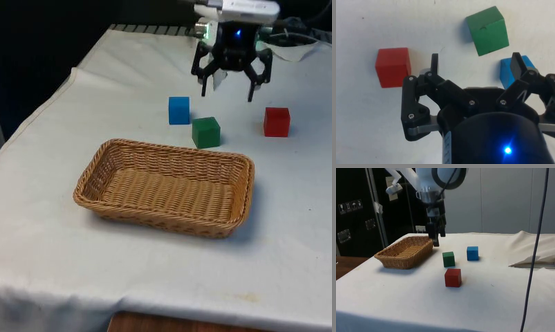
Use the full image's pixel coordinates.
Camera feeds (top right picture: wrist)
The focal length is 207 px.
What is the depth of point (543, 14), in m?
0.35
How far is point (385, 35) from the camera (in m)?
0.35
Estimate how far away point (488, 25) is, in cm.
30.4
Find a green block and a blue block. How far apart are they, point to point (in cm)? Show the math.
Green block: at (487, 30), depth ≈ 30.8 cm
Blue block: at (505, 71), depth ≈ 38.9 cm
Gap across the image ≈ 7.4 cm
Depth gap = 38.9 - 30.8 = 8.1 cm
Straight-line distance = √(gap across the image² + depth gap²) = √(7.4² + 8.1²) = 11.0 cm
